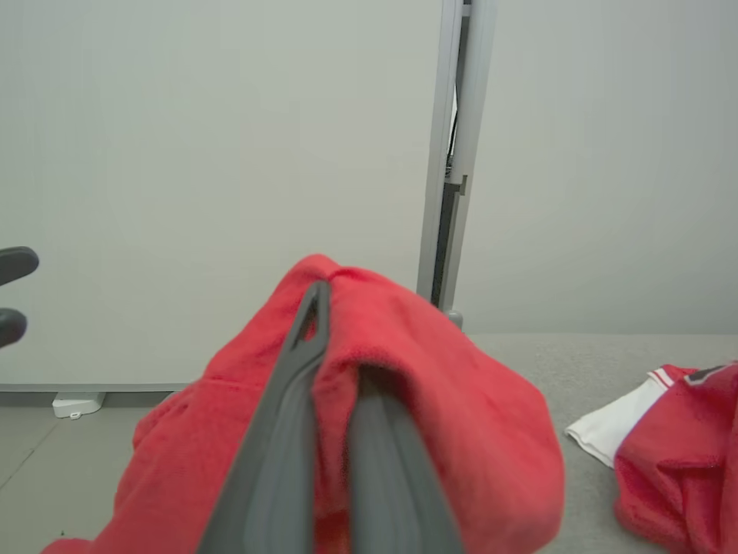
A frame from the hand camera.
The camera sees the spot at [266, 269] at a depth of 0.681 m.
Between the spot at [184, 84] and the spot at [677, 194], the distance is 0.870 m.
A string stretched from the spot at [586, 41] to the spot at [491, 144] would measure 0.202 m.
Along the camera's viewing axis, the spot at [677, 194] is 0.714 m out.
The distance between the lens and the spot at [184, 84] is 0.544 m.
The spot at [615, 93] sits 0.630 m from the camera.
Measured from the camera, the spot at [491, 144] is 0.641 m away.
